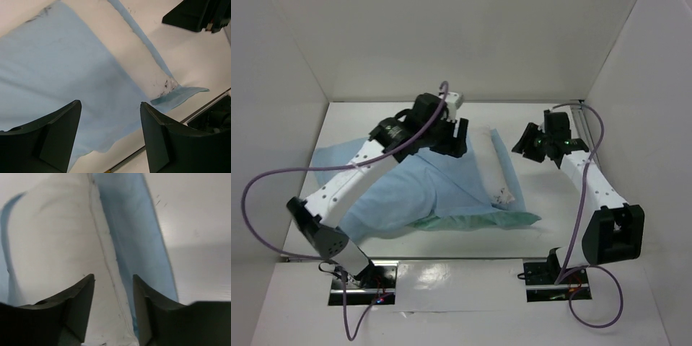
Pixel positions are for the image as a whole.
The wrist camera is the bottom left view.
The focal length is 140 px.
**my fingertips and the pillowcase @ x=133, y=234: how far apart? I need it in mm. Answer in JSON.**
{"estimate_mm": 164}

